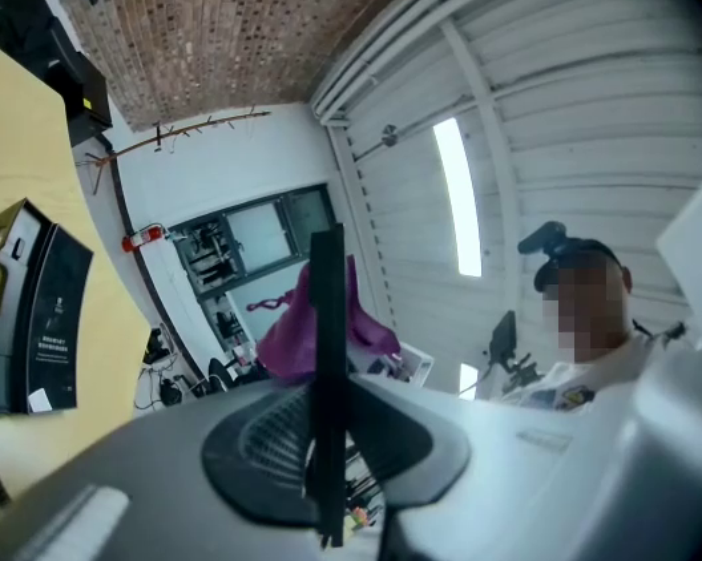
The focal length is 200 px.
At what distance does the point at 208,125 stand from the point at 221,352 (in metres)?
2.385

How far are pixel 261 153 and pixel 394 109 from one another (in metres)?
1.474

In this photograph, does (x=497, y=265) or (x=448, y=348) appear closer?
(x=497, y=265)

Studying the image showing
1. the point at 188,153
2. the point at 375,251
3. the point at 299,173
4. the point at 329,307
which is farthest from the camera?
the point at 375,251

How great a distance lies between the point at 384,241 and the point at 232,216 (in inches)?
74.02

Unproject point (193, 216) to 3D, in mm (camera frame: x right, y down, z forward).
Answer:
(-1595, -675, 1640)

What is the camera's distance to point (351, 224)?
8.459 feet

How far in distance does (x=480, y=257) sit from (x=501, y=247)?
1.063 ft

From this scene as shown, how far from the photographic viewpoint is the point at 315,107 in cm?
195.9

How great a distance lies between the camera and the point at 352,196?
243.6 cm

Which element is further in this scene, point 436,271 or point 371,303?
point 371,303

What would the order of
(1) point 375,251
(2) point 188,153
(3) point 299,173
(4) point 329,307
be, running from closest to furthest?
(4) point 329,307, (2) point 188,153, (3) point 299,173, (1) point 375,251

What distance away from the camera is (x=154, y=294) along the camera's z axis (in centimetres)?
154.5

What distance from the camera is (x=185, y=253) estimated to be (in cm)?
177.7

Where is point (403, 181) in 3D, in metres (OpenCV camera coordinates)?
(0.549, -1.003, 1.924)

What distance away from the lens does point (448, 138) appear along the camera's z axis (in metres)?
1.110

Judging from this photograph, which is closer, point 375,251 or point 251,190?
point 251,190

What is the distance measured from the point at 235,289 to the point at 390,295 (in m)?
2.059

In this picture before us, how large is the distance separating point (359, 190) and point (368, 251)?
807mm

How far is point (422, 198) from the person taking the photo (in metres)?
1.843

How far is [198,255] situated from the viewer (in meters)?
1.869

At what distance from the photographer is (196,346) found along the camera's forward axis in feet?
6.125

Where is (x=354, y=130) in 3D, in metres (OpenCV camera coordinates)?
(0.080, -1.797, 2.104)
